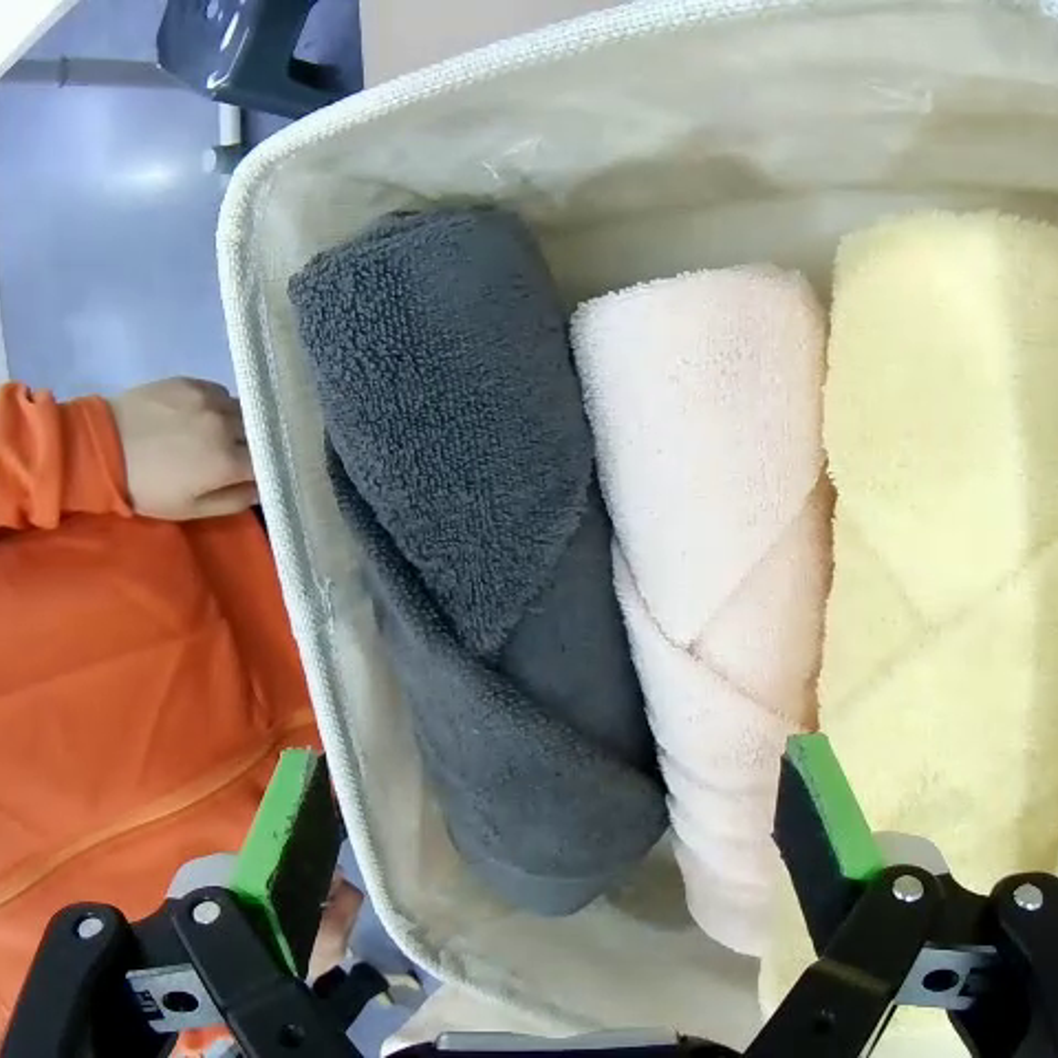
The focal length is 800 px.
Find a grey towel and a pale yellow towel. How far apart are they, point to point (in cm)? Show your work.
Grey towel: at (430, 318), depth ≈ 19.4 cm
Pale yellow towel: at (975, 384), depth ≈ 15.2 cm
Difference in the image plane ≈ 12.3 cm
Depth difference = 19.4 - 15.2 = 4.2 cm
Total distance = √(difference in the image plane² + depth difference²) = √(12.3² + 4.2²) = 13.0 cm
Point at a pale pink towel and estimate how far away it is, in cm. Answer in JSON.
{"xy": [702, 362], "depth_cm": 19.2}
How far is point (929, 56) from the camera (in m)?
0.114
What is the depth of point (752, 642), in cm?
20.7
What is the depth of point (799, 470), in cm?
19.5
